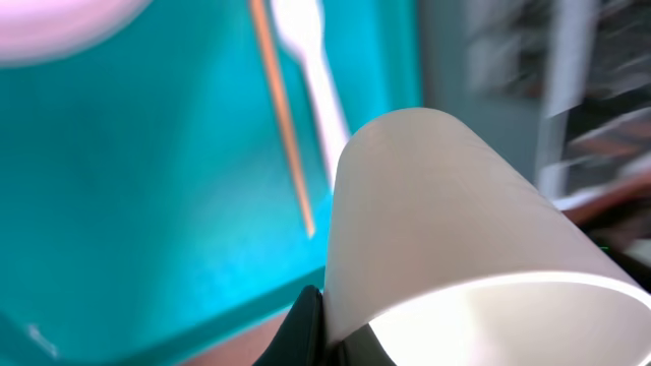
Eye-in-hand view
If I drew a straight line from the spot at pixel (178,284) to the spot at pixel (541,236), how long would it be, in m?
0.23 metres
How far is the spot at pixel (389,204) from the spot at pixel (91,345), in m?
0.26 metres
Is the spot at pixel (446,208) more distant from the camera than 0.18 metres? Yes or no?
No
